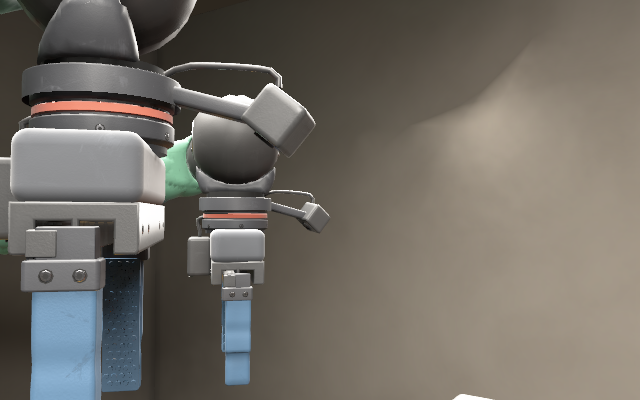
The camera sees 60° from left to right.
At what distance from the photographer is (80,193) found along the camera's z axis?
0.209 m

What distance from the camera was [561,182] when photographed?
4.841 ft

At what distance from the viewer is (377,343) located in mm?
1768

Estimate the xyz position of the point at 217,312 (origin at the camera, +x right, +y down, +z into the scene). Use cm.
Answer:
(-39.7, 43.6, 215.7)

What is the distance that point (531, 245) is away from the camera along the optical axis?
151.4 cm

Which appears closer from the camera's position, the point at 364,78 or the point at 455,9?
the point at 455,9

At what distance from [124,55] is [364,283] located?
161.2 centimetres

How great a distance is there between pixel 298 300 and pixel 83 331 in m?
1.776

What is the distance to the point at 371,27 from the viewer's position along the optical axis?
1.807m

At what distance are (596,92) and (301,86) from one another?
945 millimetres

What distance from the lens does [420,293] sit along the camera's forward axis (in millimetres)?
1691

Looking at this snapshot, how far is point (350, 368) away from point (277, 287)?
388mm

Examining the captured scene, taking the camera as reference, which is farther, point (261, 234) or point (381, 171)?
point (381, 171)

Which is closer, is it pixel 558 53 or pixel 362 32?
pixel 558 53

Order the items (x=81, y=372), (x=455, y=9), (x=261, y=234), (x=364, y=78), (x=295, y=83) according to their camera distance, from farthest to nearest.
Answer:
(x=295, y=83)
(x=364, y=78)
(x=455, y=9)
(x=261, y=234)
(x=81, y=372)

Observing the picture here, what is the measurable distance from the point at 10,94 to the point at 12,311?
72.8cm

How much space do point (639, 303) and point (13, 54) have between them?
2033 mm

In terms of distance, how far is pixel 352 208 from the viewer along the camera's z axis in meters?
1.831

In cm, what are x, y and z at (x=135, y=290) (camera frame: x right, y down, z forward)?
(-10.5, 5.2, 31.7)

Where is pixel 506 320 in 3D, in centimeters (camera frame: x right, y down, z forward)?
(51.8, 33.5, 154.7)

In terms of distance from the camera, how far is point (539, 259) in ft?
4.928

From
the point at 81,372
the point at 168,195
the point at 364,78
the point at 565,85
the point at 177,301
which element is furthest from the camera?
the point at 177,301

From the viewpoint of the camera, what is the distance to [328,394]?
1866 millimetres
